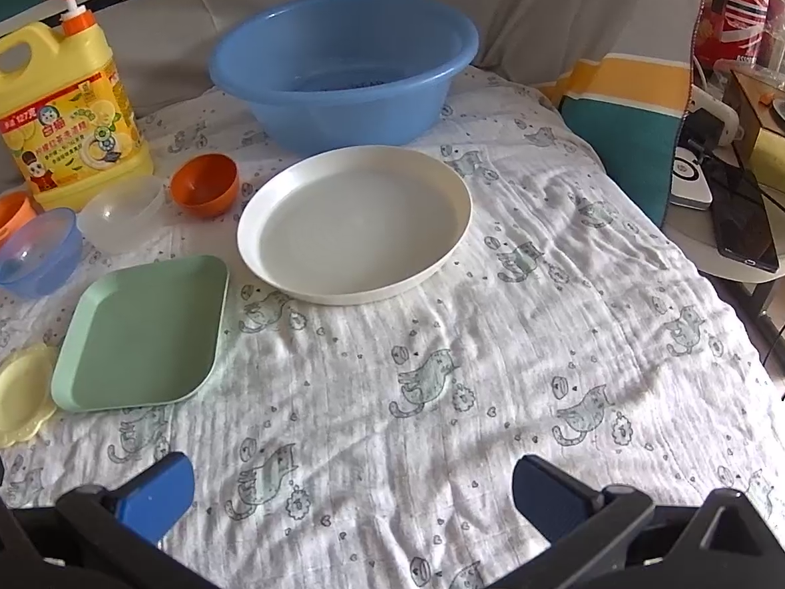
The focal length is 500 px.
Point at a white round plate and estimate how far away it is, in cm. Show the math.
Pixel: (357, 224)
Edges: (239, 249), (471, 201)
Size in the image = √((471 - 239)² + (249 - 201)²) = 237 px
True size ≈ 19.1 cm
Depth = focal length × true size / size in the image = 500 × 19.1 / 237 = 40.3 cm
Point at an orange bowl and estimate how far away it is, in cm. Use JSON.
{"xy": [205, 186], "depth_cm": 44.8}
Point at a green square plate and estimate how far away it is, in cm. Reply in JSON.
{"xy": [142, 336], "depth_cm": 36.3}
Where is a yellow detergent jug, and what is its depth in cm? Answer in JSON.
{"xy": [60, 110], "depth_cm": 40.2}
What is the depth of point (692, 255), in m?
0.426
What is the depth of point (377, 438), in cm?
28.3
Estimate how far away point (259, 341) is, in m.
0.342
